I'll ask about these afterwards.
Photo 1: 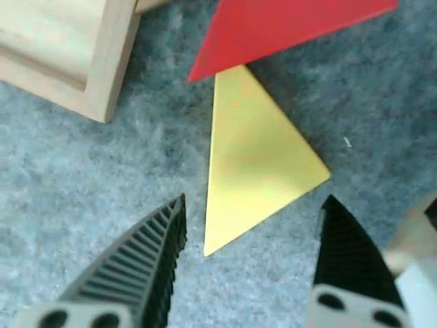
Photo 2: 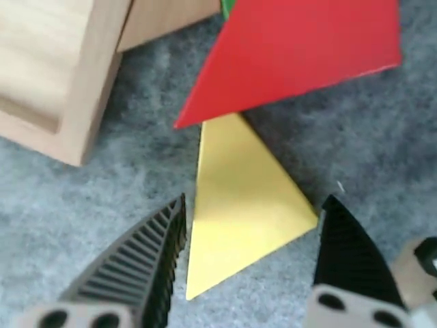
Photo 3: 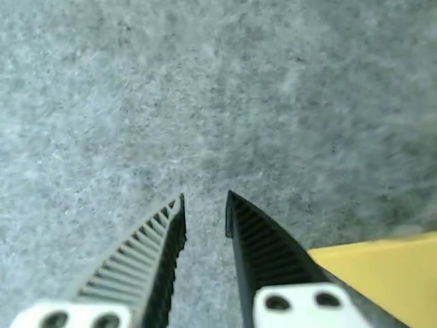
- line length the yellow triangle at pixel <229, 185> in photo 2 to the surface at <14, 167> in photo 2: 3.1 in
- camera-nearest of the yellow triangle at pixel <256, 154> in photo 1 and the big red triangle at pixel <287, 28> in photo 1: the big red triangle
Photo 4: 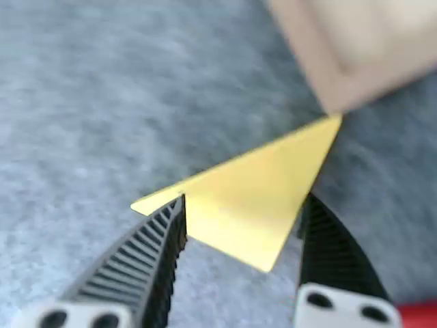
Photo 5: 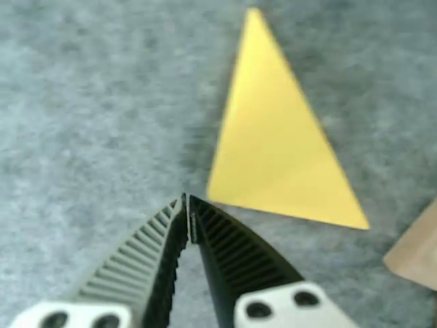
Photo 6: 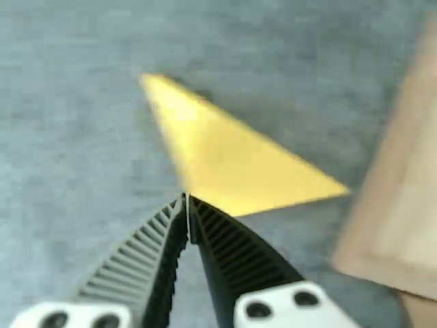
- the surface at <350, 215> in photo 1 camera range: 4.2 in
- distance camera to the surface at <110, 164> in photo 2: 4.4 in
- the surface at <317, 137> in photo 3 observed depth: 5.0 in
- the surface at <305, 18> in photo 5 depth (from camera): 3.4 in
